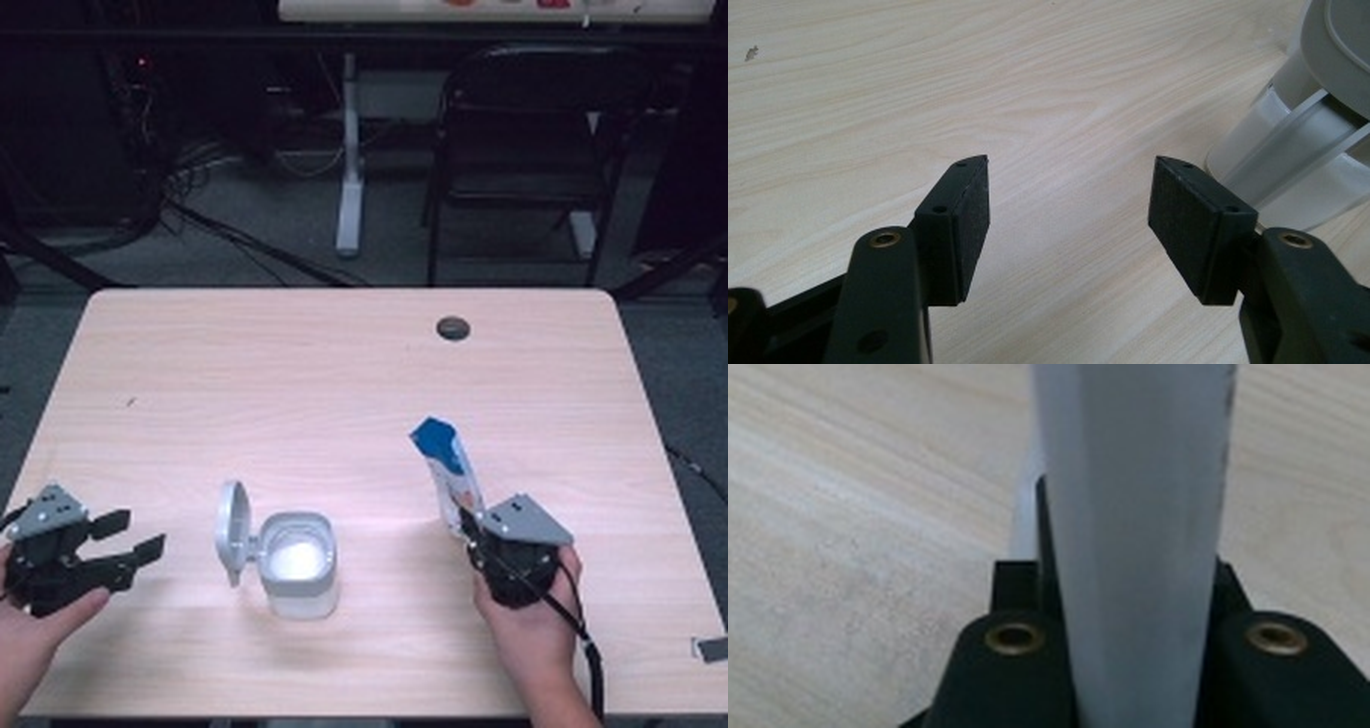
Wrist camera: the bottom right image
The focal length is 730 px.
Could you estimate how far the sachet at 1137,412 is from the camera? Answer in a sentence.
The sachet at 1137,412 appears at a camera distance of 5.0 centimeters.
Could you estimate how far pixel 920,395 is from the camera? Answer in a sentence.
Pixel 920,395 appears at a camera distance of 19.6 centimeters.
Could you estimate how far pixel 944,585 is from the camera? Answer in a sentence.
Pixel 944,585 appears at a camera distance of 16.2 centimeters.
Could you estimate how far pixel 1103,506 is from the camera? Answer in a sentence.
Pixel 1103,506 appears at a camera distance of 5.6 centimeters.
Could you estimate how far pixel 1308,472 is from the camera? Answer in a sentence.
Pixel 1308,472 appears at a camera distance of 19.4 centimeters.
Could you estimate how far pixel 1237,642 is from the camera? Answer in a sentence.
Pixel 1237,642 appears at a camera distance of 7.5 centimeters.
